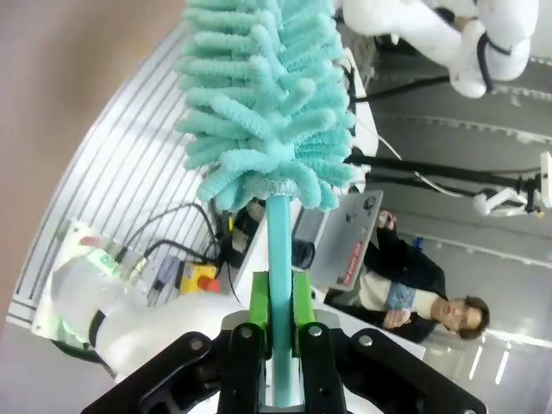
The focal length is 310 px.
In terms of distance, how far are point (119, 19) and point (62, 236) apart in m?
0.386

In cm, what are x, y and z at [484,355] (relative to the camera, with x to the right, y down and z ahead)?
(154.6, 107.3, 180.7)

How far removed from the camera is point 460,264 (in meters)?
2.175

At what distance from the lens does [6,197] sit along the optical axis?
285 mm

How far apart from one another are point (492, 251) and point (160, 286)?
2.404 meters

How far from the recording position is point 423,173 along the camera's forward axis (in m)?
0.439

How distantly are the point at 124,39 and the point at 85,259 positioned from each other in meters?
0.392

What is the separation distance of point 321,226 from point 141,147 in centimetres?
63.8

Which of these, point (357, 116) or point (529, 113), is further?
point (529, 113)

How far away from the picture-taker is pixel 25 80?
0.891ft

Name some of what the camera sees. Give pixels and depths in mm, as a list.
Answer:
- fluffy turquoise duster (268, 96): 99 mm

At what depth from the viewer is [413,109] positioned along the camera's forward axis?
289.0cm

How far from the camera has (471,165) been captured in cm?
239.9

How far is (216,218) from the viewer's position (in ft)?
2.642

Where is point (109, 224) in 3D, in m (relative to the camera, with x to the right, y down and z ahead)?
(-0.335, 0.024, 0.561)

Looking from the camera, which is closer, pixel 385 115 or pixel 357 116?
pixel 357 116

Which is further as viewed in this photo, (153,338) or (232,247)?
(232,247)

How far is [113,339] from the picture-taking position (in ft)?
1.144
